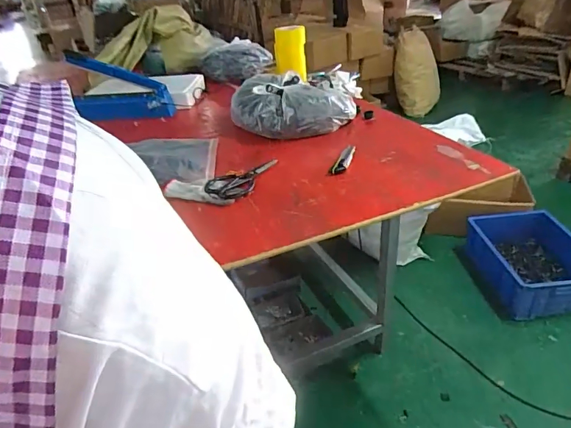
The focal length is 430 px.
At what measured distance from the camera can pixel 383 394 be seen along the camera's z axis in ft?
4.556

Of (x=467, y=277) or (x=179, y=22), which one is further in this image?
(x=179, y=22)

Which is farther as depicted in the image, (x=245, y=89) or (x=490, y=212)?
(x=490, y=212)

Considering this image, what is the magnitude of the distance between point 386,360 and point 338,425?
28.5 centimetres

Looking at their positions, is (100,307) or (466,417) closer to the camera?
(100,307)

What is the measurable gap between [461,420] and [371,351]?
1.120 ft

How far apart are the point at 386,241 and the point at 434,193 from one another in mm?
595

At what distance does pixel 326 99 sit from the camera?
126.8cm

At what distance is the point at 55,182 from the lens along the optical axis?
0.168 metres

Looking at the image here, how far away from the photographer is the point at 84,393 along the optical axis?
0.146 metres

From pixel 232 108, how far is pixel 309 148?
0.319 m

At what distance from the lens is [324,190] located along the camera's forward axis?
99.8 centimetres

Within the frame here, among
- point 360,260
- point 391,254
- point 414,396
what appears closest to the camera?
point 414,396

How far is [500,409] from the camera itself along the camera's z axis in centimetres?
130.7

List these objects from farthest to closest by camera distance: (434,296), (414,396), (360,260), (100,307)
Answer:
(360,260) → (434,296) → (414,396) → (100,307)

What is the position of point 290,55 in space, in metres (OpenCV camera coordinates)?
(0.020, -0.660, 1.784)

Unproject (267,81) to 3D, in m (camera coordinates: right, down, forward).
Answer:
(-0.055, -0.402, 1.298)

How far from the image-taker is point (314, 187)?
101.5 centimetres

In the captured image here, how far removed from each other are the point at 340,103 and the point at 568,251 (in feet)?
3.945

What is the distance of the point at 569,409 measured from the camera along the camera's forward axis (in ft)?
4.220

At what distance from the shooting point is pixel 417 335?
153.8 cm

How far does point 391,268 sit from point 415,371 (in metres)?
0.364

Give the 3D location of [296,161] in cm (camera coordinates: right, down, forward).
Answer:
(3.0, -14.0, 114.3)
